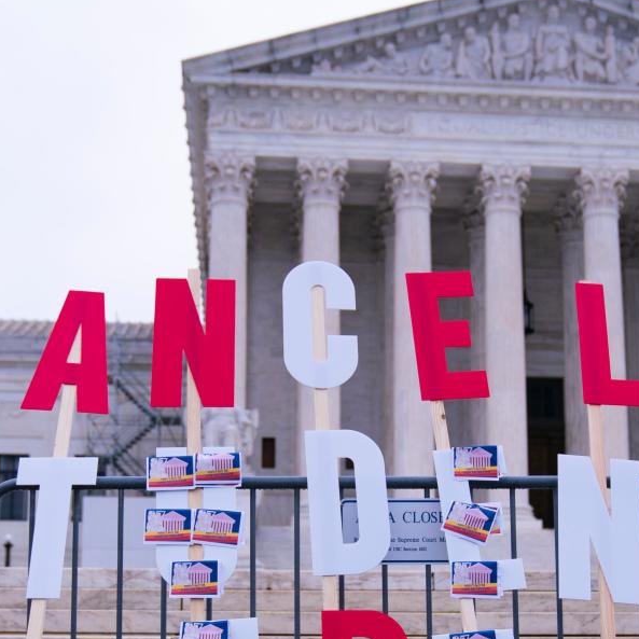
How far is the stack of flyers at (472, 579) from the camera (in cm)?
542.6
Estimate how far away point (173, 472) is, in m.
5.508
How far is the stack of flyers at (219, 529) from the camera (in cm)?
544.9
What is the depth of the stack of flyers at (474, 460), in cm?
562.9
